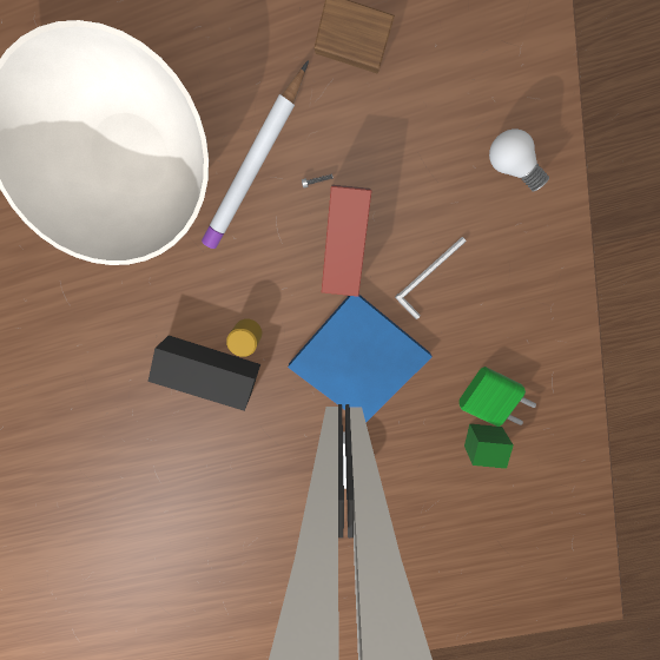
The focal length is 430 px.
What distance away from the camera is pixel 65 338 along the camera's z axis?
1.199 feet

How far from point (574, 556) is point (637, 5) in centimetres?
102.8

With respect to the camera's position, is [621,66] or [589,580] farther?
[621,66]

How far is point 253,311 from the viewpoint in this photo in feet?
1.155

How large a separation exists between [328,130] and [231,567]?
42.6 centimetres

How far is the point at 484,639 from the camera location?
0.476 meters

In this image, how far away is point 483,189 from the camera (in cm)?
31.4

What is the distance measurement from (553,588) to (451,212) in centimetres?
40.2

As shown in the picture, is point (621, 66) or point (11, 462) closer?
point (11, 462)

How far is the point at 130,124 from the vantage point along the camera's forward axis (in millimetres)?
302

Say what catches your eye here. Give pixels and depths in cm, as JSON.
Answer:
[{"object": "hex key", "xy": [424, 275], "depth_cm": 33.3}, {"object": "bolt", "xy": [316, 180], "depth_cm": 31.1}, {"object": "tile", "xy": [360, 357], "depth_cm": 35.3}, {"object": "block", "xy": [345, 239], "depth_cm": 29.9}, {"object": "cylinder", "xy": [244, 337], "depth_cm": 33.2}, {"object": "bulb", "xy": [517, 158], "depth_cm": 28.1}]

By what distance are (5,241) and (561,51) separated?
424mm

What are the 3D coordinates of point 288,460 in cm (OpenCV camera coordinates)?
(-3.9, 12.1, 40.2)

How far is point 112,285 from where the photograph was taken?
13.70 inches

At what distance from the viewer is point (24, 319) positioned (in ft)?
1.183

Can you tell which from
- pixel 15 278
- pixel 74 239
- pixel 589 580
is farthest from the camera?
pixel 589 580

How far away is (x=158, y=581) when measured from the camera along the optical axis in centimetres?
46.1

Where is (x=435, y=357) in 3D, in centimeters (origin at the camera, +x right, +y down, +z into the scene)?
(8.8, 2.3, 36.1)
